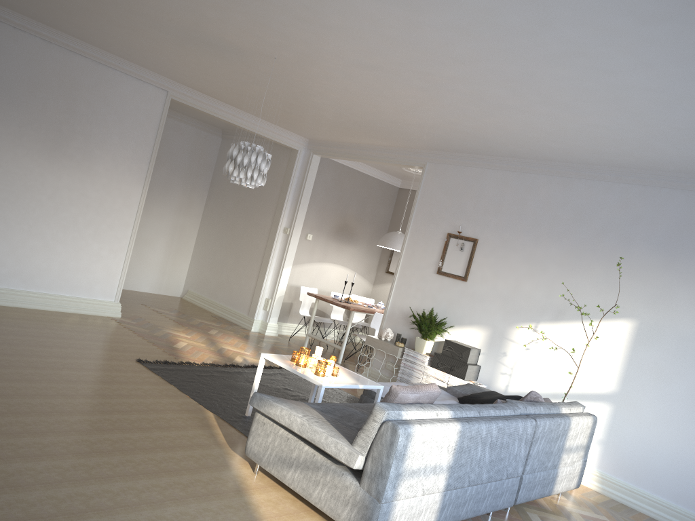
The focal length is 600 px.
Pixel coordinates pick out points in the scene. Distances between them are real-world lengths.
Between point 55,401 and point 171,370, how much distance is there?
1481 mm

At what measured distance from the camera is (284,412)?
339cm

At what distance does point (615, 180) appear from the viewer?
215 inches

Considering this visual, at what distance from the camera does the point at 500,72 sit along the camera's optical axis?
3.82 m

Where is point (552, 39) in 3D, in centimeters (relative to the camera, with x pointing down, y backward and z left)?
(-121, -315, -107)

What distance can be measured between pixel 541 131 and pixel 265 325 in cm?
485

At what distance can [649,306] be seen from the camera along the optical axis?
5120 mm

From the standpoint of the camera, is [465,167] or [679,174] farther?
[465,167]

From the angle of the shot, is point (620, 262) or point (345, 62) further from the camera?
point (620, 262)

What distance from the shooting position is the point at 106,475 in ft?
10.2

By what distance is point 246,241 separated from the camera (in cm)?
888

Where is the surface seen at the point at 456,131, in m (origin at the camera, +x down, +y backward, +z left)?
(-1.30, -5.65, -1.02)

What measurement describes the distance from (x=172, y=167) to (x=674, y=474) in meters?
7.63

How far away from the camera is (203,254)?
9585mm

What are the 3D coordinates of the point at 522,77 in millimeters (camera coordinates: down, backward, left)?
(-1220, -3815, -1108)

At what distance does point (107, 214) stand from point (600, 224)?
5128mm

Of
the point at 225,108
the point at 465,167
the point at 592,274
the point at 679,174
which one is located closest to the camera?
the point at 679,174

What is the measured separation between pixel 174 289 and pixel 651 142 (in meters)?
7.40

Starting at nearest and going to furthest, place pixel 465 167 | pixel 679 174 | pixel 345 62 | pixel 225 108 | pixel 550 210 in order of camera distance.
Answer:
pixel 345 62 → pixel 679 174 → pixel 550 210 → pixel 465 167 → pixel 225 108

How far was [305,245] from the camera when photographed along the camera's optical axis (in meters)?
8.82

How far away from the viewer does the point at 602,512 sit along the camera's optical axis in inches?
182

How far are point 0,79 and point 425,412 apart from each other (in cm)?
516

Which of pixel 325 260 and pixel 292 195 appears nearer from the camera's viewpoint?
pixel 292 195
